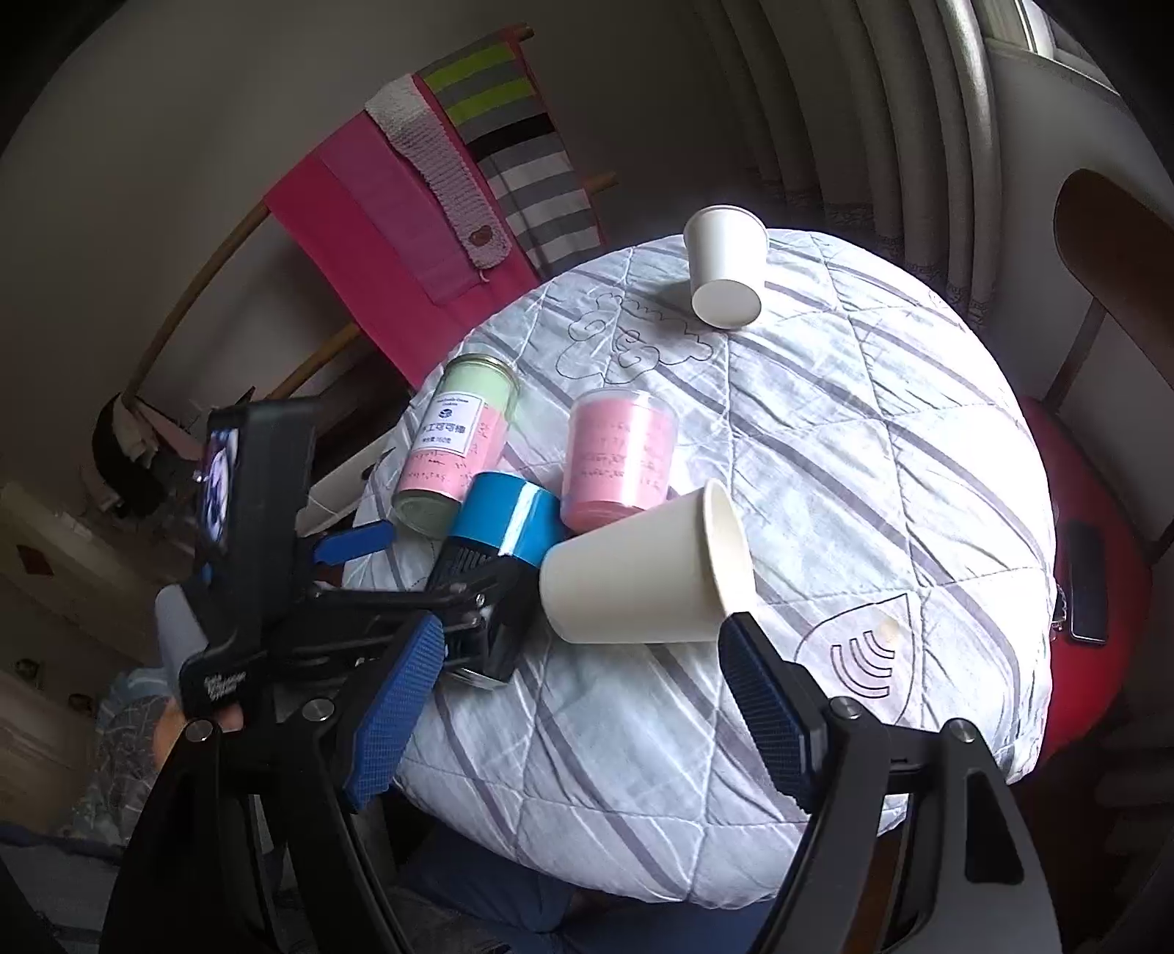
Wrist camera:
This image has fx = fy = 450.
- Relative to the pink container at pixel 621,439, how far left/right, up/down and forward/back is the white paper cup at pixel 662,574, using the camera's directions? Answer in mm.
- right by 10 mm, down by 64 mm and back by 68 mm
- Is the white paper cup narrow enough to fit between the fingers when they open to 40 mm? Return a boolean.
- false
